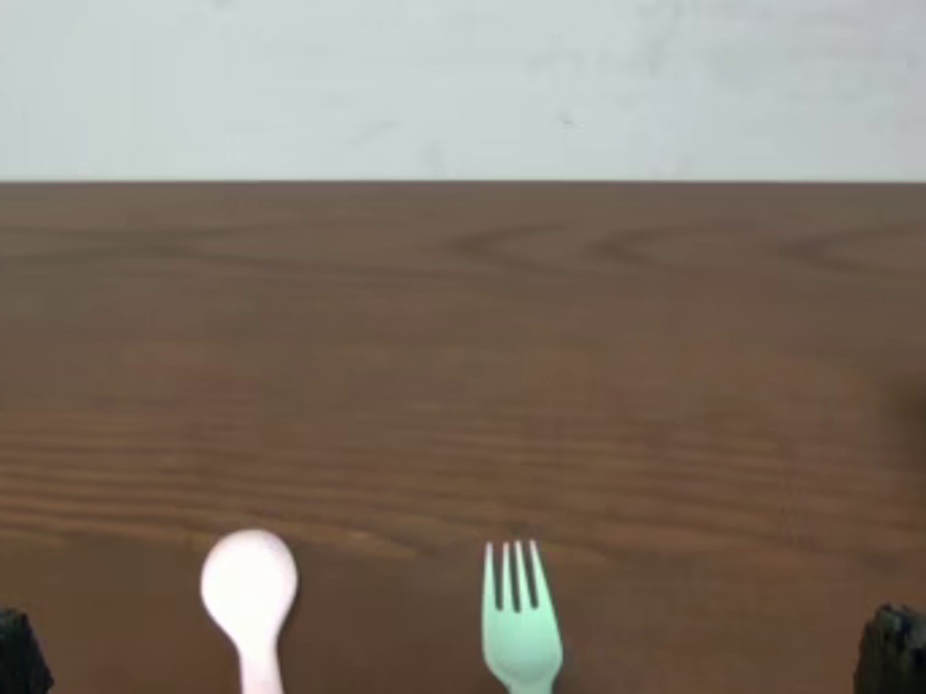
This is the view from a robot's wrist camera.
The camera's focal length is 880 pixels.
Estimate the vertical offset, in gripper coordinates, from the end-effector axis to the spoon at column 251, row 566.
down by 14.0 cm
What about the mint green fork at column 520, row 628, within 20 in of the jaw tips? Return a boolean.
true
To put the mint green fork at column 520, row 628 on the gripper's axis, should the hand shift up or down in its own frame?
down
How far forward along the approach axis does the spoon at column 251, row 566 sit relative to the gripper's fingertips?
about 18.1 cm
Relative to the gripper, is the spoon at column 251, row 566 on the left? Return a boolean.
true
